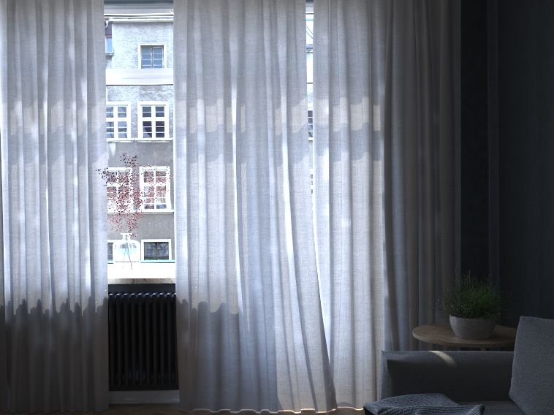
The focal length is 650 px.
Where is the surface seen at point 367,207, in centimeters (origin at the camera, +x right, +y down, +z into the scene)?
(58, 0, 413)

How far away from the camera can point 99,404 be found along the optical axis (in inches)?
162

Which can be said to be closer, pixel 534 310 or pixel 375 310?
pixel 534 310

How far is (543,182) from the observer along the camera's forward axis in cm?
337

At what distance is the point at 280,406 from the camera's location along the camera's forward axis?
409 cm

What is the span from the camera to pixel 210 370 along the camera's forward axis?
4.11 m

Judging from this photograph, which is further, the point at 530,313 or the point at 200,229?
the point at 200,229

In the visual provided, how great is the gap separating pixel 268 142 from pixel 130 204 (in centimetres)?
113

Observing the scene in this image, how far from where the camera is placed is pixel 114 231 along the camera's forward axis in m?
4.55

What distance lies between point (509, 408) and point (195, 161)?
7.65ft

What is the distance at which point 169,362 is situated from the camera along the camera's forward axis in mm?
4172

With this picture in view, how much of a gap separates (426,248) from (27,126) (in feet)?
8.65

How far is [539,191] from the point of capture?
3432 mm

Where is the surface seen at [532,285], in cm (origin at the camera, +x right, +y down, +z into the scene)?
(141, 43, 354)

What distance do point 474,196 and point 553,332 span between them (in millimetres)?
1792

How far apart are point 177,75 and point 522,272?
2420 mm

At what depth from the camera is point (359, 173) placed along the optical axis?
13.4ft

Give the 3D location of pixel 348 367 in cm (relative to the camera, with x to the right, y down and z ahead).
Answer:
(46, 103, 413)

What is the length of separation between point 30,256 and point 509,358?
9.52 ft

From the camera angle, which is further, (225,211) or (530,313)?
(225,211)

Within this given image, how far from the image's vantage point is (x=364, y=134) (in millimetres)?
4127
